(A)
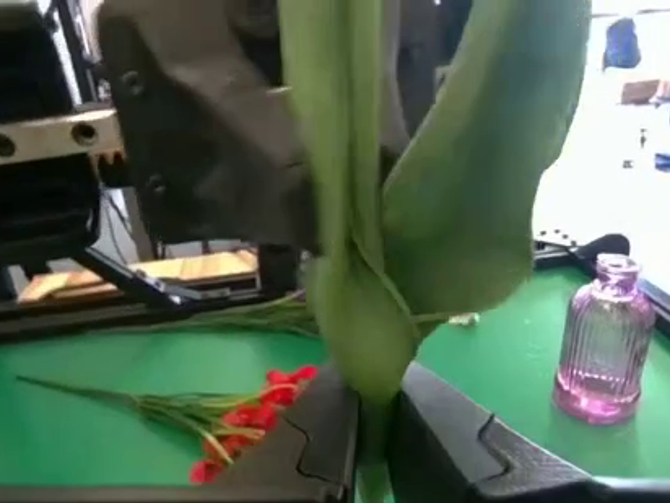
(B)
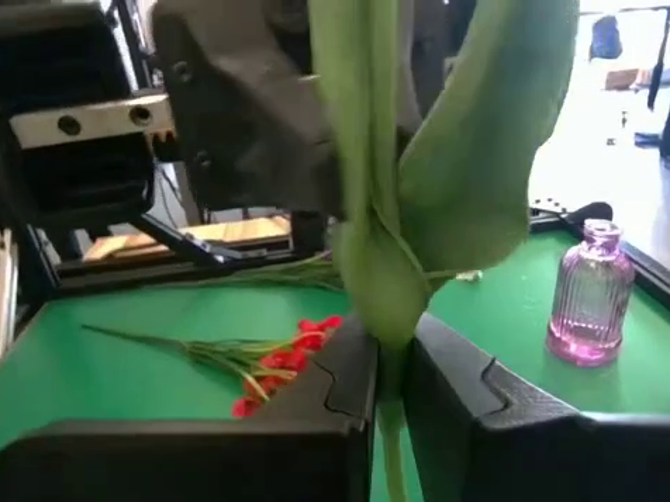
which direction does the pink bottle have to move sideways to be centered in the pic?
left

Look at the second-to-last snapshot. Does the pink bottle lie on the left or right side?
right

